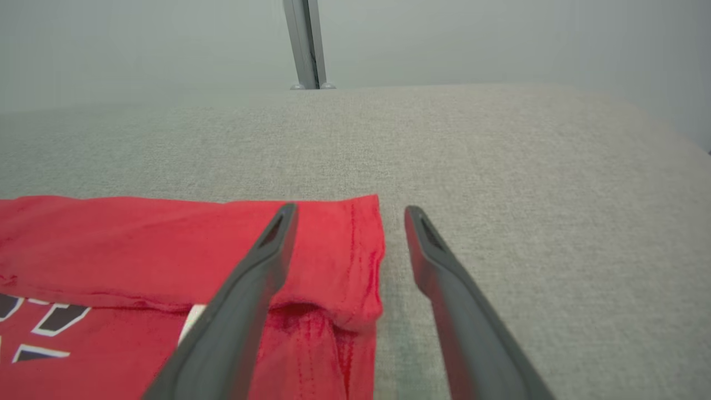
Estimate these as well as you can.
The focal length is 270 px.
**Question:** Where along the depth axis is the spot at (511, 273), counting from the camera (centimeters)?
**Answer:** 14.3 centimeters

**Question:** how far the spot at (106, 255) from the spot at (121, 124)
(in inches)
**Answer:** 8.2 inches

